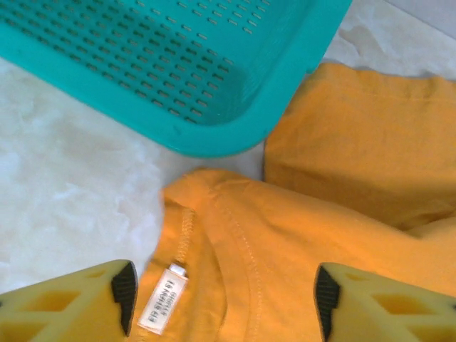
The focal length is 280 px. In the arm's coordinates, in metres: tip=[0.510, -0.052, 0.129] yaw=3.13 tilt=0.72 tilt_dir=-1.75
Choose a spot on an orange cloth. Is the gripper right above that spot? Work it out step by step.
Orange cloth: at (251, 241)
Where the gripper would land: (203, 260)
Offset right in the image ≈ 0.032 m
Offset up in the image ≈ 0.013 m
Image right, in the arm's axes = (cos(yaw), sin(yaw)) = (cos(3.13), sin(3.13)) = (-1.000, 0.012)
Image up, in the arm's axes = (-sin(yaw), cos(yaw)) = (-0.012, -1.000)
Move = offset right × image right + offset up × image up = 0.032 × (-1.000, 0.012) + 0.013 × (-0.012, -1.000) = (-0.032, -0.013) m
Goal = tip + move = (0.510, -0.052) + (-0.032, -0.013) = (0.478, -0.065) m
Length of the move = √((-0.032)² + (-0.013)²) = 0.035 m
Lined up (within 0.02 m)? 0.035 ≥ 0.02, so no
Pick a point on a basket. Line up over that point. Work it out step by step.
Basket: at (201, 75)
Where the gripper would land: (203, 260)
Offset right in the image ≈ -0.006 m
Offset up in the image ≈ 0.145 m
Image right, in the arm's axes = (cos(yaw), sin(yaw)) = (cos(3.13), sin(3.13)) = (-1.000, 0.012)
Image up, in the arm's axes = (-sin(yaw), cos(yaw)) = (-0.012, -1.000)
Move = offset right × image right + offset up × image up = -0.006 × (-1.000, 0.012) + 0.145 × (-0.012, -1.000) = (0.004, -0.145) m
Goal = tip + move = (0.510, -0.052) + (0.004, -0.145) = (0.514, -0.197) m
Length of the move = √(0.004² + (-0.145)²) = 0.145 m
Lined up to begin with (within 0.02 m)? 0.145 ≥ 0.02, so no
